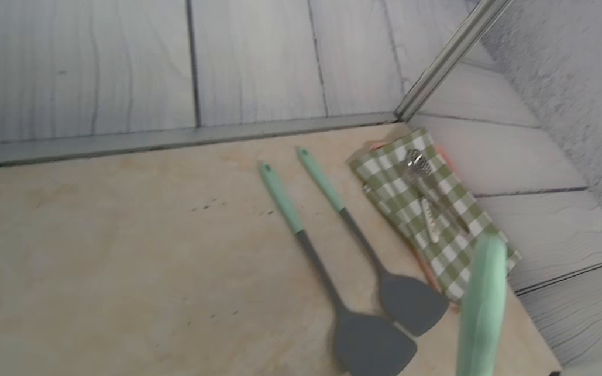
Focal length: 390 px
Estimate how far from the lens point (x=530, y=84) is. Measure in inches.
24.6in
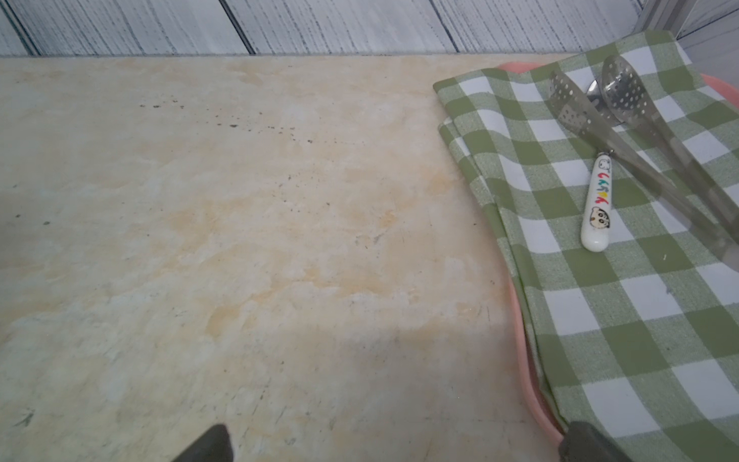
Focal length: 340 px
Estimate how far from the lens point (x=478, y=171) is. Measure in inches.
8.6in
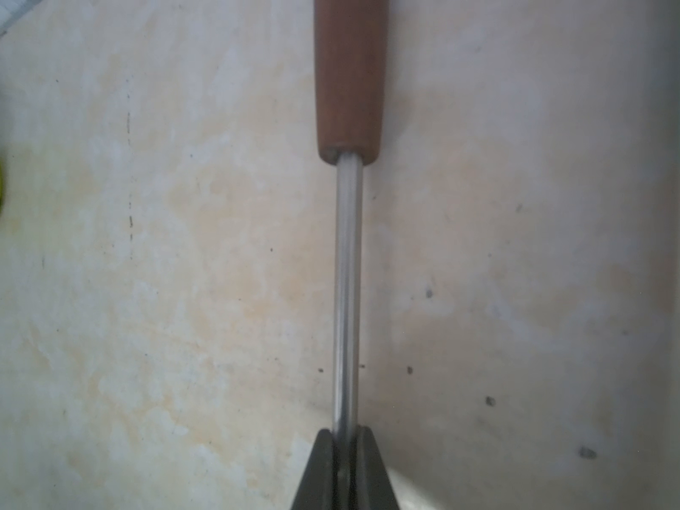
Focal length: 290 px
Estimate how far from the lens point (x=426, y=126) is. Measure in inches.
3.5in
